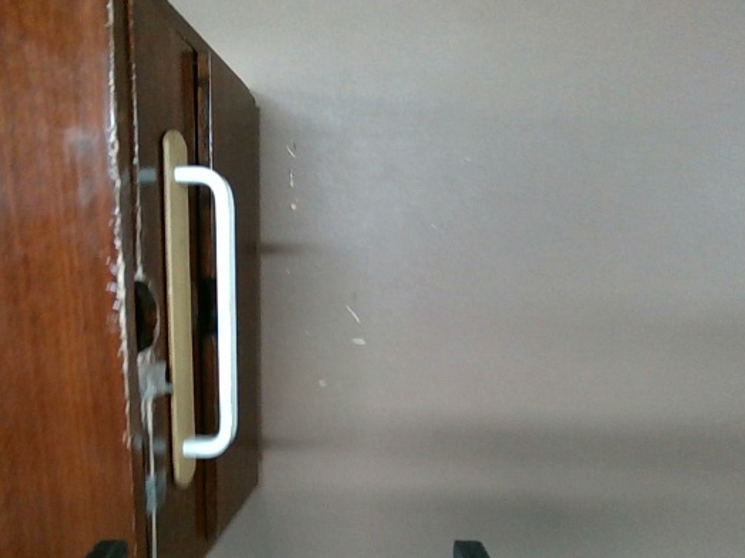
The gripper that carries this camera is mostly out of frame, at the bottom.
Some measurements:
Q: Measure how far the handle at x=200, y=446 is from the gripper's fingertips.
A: 17.0 cm
